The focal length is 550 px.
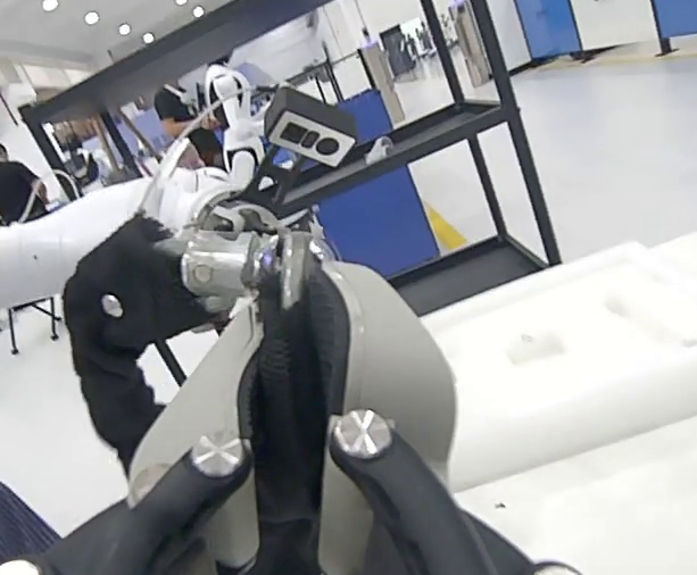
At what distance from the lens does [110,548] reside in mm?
68

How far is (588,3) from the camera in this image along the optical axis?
449.5 cm

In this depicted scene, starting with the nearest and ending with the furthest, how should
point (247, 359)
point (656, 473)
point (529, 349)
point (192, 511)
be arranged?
point (192, 511) < point (247, 359) < point (656, 473) < point (529, 349)

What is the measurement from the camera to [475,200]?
2.570 meters

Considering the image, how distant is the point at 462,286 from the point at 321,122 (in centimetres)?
72.4

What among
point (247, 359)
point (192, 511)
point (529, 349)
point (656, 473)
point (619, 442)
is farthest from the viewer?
point (529, 349)

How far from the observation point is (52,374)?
268.5cm

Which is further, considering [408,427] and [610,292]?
[610,292]

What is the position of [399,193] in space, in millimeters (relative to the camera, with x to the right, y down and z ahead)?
(156, -340, 1989)

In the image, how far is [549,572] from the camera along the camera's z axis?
73 mm

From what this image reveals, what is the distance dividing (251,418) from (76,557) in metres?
0.037

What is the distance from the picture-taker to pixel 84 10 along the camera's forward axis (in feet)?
18.429

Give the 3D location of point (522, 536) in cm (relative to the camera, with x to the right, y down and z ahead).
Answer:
(10.8, 15.9, 34.8)

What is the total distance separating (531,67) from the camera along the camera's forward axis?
5371mm

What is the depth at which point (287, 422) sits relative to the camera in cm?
10.7

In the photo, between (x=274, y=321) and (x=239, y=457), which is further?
(x=274, y=321)

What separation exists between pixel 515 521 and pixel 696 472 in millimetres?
117

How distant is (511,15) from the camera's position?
4828mm

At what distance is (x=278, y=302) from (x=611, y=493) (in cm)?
33.3

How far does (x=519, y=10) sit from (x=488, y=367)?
18.595ft

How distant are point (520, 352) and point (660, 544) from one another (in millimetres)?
184

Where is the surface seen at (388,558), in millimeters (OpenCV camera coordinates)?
(5, 39, 78)

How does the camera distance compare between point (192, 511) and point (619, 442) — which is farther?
point (619, 442)
